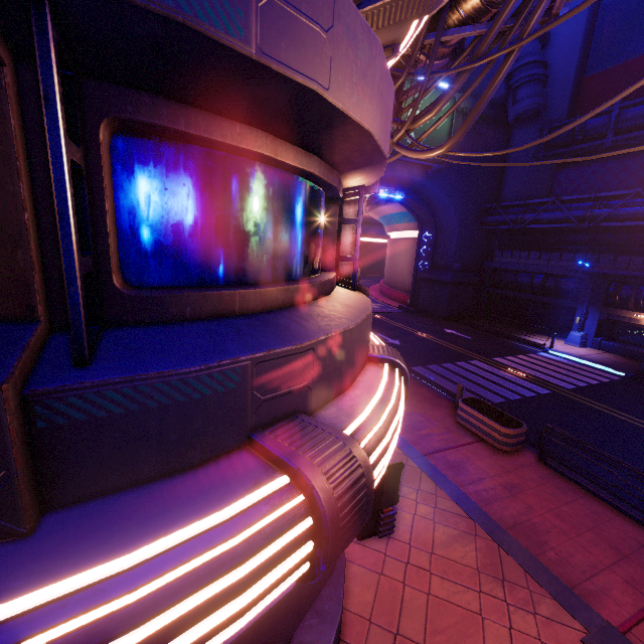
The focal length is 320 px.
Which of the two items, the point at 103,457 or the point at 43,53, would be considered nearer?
the point at 43,53

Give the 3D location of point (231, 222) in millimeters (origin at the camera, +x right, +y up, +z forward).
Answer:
(-728, 801, 2604)

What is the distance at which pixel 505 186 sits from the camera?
30047mm

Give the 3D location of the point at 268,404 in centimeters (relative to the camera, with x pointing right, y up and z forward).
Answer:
(-38, -58, 230)

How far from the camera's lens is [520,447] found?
34.1ft

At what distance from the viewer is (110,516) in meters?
1.62

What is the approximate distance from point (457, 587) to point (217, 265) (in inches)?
287

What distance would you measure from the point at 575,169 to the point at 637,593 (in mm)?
31448

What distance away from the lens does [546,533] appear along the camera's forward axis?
7367mm

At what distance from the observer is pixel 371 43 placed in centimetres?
246

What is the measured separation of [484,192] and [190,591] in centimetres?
3502

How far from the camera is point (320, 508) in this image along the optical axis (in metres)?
1.83

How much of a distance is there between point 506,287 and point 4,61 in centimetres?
3444

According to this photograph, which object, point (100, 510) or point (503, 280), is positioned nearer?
point (100, 510)

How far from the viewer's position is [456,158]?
27.8 m

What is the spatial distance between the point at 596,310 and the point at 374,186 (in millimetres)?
26109

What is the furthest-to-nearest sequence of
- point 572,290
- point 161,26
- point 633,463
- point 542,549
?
1. point 572,290
2. point 633,463
3. point 542,549
4. point 161,26

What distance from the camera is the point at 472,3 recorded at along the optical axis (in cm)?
642

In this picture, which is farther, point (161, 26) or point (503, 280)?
point (503, 280)

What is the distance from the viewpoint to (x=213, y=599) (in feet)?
4.82

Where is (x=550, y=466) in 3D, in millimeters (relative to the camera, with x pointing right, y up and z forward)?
(6893, -4348, 9695)

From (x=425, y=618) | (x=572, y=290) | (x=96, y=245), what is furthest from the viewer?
(x=572, y=290)

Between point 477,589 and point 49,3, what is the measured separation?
29.1ft
